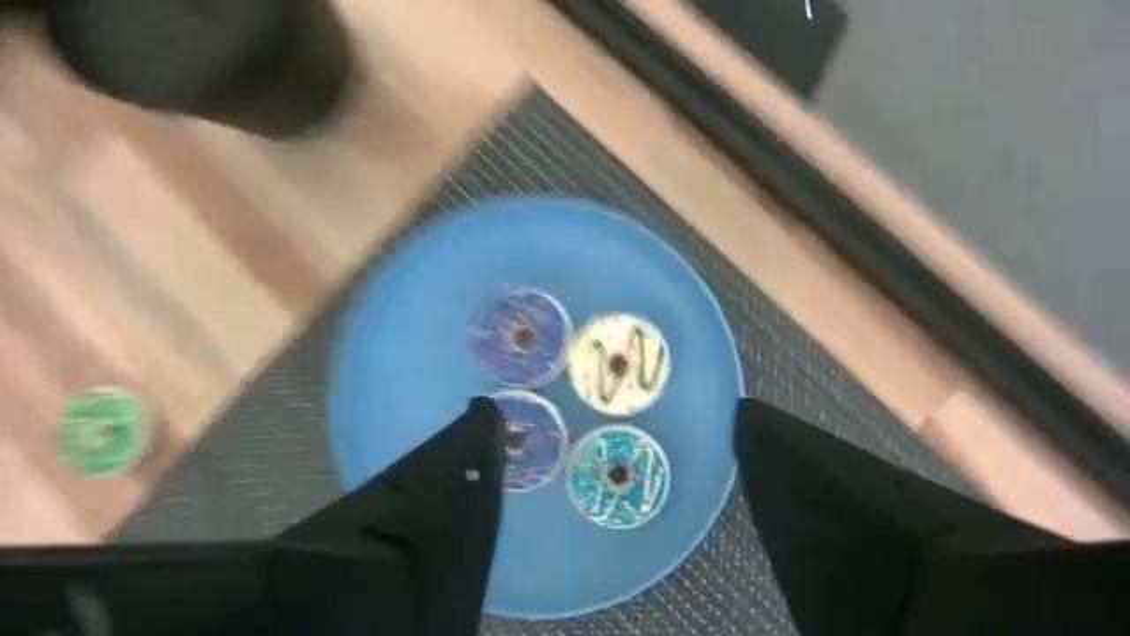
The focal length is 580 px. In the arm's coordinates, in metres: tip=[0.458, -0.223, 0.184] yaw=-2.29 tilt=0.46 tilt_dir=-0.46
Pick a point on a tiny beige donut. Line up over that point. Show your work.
Tiny beige donut: at (618, 354)
Spot straight below the gripper: (630, 392)
Error right in the image ≈ -0.006 m
Error up in the image ≈ 0.017 m
Image right, in the arm's axes = (cos(yaw), sin(yaw)) = (cos(-2.29), sin(-2.29)) = (-0.659, -0.752)
Image up, in the arm's axes = (-sin(yaw), cos(yaw)) = (0.752, -0.659)
Move = error right × image right + error up × image up = -0.006 × (-0.659, -0.752) + 0.017 × (0.752, -0.659) = (0.017, -0.007) m
Target = tip + move = (0.458, -0.223) + (0.017, -0.007) = (0.475, -0.230) m
Length of the move = √(0.017² + (-0.007)²) = 0.018 m
Lined up before the move (within 0.02 m)? 0.018 < 0.02, so yes
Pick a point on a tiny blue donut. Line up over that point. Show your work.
Tiny blue donut: at (618, 474)
Spot straight below the gripper: (630, 392)
Error right in the image ≈ -0.005 m
Error up in the image ≈ -0.039 m
Image right, in the arm's axes = (cos(yaw), sin(yaw)) = (cos(-2.29), sin(-2.29)) = (-0.659, -0.752)
Image up, in the arm's axes = (-sin(yaw), cos(yaw)) = (0.752, -0.659)
Move = error right × image right + error up × image up = -0.005 × (-0.659, -0.752) + (-0.039) × (0.752, -0.659) = (-0.026, 0.029) m
Target = tip + move = (0.458, -0.223) + (-0.026, 0.029) = (0.432, -0.194) m
Length of the move = √((-0.026)² + 0.029²) = 0.039 m
Lined up before the move (within 0.02 m)? 0.039 ≥ 0.02, so no
